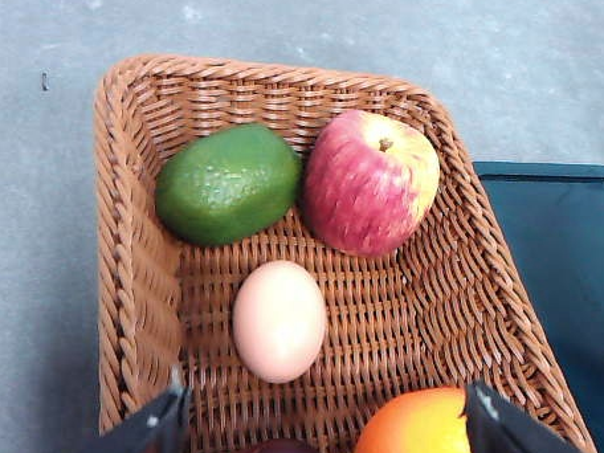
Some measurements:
Input: Verify: the spot at pixel (474, 152) has smaller depth from the camera than the spot at pixel (599, 433).
A) Yes
B) No
Output: B
Input: Verify: the spot at pixel (587, 212) has smaller depth from the camera than the spot at pixel (404, 3).
A) Yes
B) No
Output: A
Input: Verify: the spot at pixel (257, 142) has smaller depth from the camera than the spot at pixel (284, 61).
A) No
B) Yes
Output: B
